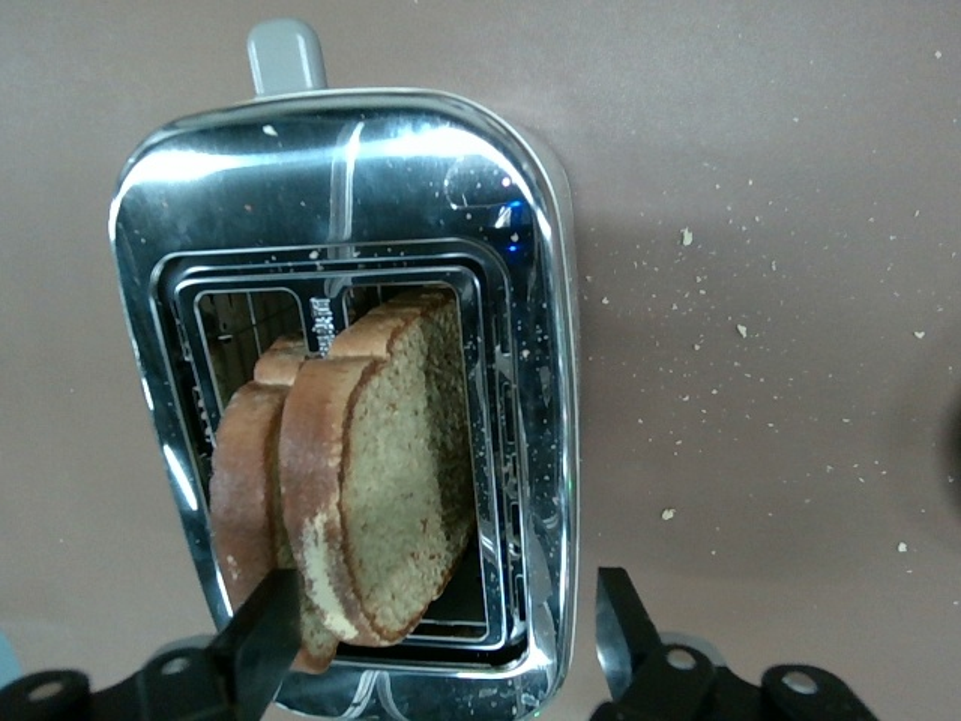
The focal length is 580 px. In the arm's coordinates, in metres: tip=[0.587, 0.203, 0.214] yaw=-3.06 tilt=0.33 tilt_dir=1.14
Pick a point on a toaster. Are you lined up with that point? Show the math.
Toaster: pixel (275, 214)
Going straight down, the gripper lands at: (474, 503)
Offset right in the picture ≈ -0.057 m
Offset up in the picture ≈ 0.099 m
Picture right, in the arm's axes = (cos(yaw), sin(yaw)) = (cos(-3.06), sin(-3.06)) = (-0.997, -0.082)
Picture up, in the arm's axes = (-sin(yaw), cos(yaw)) = (0.082, -0.997)
Move = offset right · picture right + offset up · picture up = -0.057 · (-0.997, -0.082) + 0.099 · (0.082, -0.997) = (0.065, -0.094) m
Target = tip + move = (0.587, 0.203) + (0.065, -0.094) = (0.652, 0.109) m
Distance to move = √(0.065² + (-0.094)²) = 0.114 m
Lined up (within 0.02 m)? 0.114 ≥ 0.02, so no
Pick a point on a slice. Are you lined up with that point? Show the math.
Slice: pixel (376, 449)
Going straight down, the gripper lands at: (474, 503)
Offset right in the picture ≈ -0.023 m
Offset up in the picture ≈ 0.035 m
Picture right, in the arm's axes = (cos(yaw), sin(yaw)) = (cos(-3.06), sin(-3.06)) = (-0.997, -0.082)
Picture up, in the arm's axes = (-sin(yaw), cos(yaw)) = (0.082, -0.997)
Move = offset right · picture right + offset up · picture up = -0.023 · (-0.997, -0.082) + 0.035 · (0.082, -0.997) = (0.026, -0.033) m
Target = tip + move = (0.587, 0.203) + (0.026, -0.033) = (0.613, 0.170) m
Distance to move = √(0.026² + (-0.033)²) = 0.042 m
Lined up (within 0.02 m)? 0.042 ≥ 0.02, so no
